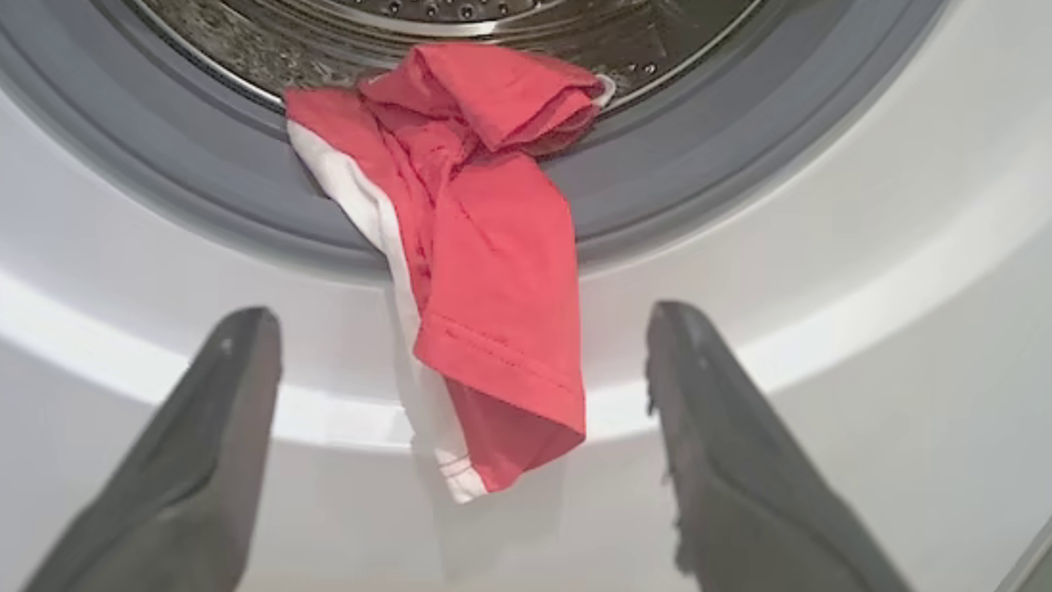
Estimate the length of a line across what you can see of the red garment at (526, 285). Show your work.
Real size ~ 15.4 cm
Edge pixels: (421, 46), (585, 417)
Size in the image = sqrt((585 - 421)**2 + (417 - 46)**2) = 406 px
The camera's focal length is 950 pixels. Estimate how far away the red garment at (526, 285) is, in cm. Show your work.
Distance from the camera = focal length * real size / size in the image = 950 * 15.4 / 406 = 36.0 cm
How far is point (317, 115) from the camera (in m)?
0.395
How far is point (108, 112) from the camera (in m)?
0.322
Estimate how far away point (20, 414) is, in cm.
38.5
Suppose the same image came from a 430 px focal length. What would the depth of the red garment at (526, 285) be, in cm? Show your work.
Distance from the camera = focal length * real size / size in the image = 430 * 15.4 / 406 = 16.3 cm
